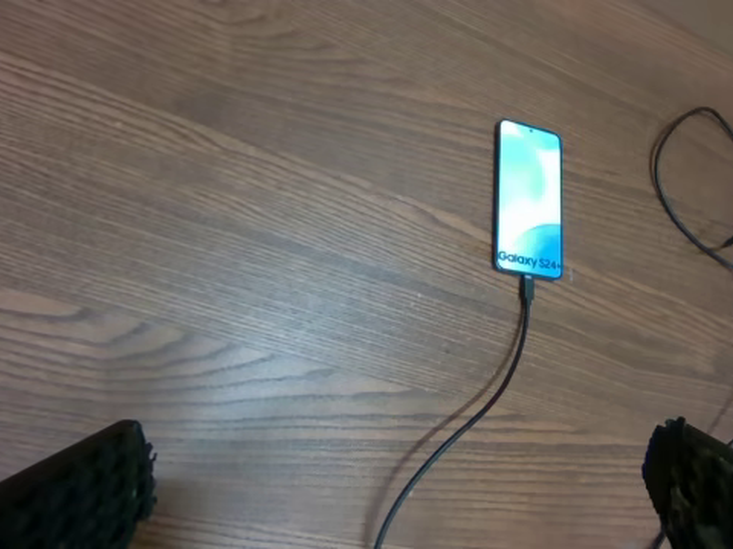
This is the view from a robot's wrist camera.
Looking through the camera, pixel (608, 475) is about 46 cm away.
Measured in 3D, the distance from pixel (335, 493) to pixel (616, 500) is 28 cm.
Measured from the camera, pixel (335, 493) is 38 cm away.
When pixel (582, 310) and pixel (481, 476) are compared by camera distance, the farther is pixel (582, 310).
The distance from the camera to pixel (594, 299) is 49 cm.
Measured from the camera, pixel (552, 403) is 45 cm away.
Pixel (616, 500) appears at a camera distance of 45 cm.
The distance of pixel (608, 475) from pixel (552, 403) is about 9 cm.
